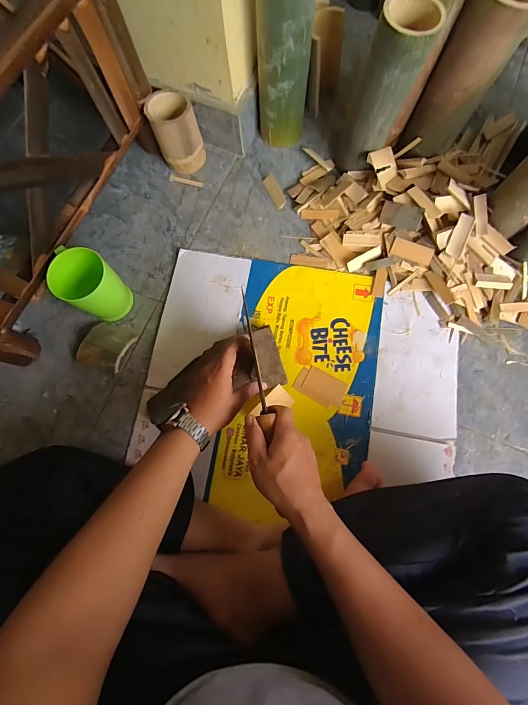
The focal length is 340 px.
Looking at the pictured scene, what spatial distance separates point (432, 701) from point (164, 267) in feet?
2.224

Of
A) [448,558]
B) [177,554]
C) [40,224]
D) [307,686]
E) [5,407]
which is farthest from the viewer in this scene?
[5,407]

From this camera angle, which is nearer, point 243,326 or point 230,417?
point 230,417

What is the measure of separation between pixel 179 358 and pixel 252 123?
509 mm

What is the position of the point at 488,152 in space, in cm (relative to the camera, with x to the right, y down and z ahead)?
(46.2, -41.0, 69.1)

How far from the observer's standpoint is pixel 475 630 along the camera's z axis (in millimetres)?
360

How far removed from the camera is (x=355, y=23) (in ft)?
2.676

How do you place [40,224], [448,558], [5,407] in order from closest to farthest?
[448,558]
[40,224]
[5,407]

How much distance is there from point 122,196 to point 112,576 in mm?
678

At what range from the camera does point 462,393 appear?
1.979 ft

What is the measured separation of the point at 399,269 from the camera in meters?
0.642

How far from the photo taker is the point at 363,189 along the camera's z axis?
663mm

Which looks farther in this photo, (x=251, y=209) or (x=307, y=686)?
(x=251, y=209)

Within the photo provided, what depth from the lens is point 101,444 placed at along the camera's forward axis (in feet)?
1.998

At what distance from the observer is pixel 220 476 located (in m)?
0.585

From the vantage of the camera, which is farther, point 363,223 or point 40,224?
point 363,223

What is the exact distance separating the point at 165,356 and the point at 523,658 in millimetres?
589

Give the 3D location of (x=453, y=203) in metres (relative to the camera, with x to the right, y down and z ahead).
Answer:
(0.343, -0.270, 0.611)

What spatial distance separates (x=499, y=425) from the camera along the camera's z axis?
0.591m

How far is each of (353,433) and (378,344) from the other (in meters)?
0.165

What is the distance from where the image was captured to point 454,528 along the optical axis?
0.402 m

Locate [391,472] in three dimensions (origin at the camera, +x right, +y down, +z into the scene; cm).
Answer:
(20.9, 19.5, 57.2)

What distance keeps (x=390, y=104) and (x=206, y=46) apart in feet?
1.032
